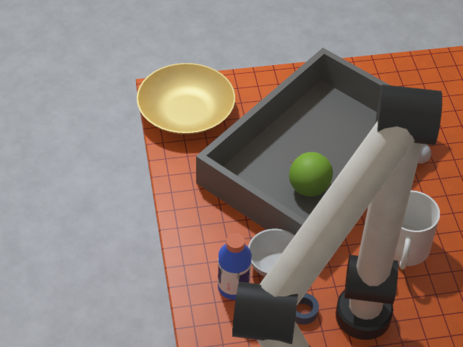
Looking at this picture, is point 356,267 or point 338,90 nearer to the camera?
point 356,267

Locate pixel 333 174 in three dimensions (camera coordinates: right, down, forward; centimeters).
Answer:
(18.9, 0.2, 193.0)

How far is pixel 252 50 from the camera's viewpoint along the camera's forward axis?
127.89 inches

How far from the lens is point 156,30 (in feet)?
10.836

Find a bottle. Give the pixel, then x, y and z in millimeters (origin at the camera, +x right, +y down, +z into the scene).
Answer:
(233, 265), at (3, 149, 1678)

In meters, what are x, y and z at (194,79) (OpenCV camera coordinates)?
(-0.074, -0.188, 2.067)

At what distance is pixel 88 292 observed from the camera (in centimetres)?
264.6

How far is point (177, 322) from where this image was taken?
1716mm

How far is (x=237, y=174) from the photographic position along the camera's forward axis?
6.315 feet

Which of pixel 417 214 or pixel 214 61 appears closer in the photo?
pixel 417 214

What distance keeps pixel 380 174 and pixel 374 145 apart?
0.037 metres

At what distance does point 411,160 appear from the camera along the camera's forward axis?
4.512ft

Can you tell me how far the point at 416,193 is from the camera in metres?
1.785

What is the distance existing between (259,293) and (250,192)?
52.3cm

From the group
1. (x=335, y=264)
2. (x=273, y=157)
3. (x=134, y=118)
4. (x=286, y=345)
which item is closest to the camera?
(x=286, y=345)

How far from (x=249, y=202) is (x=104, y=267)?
37.89 inches

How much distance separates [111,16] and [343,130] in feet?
5.011

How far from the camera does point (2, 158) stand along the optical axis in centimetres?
293.5
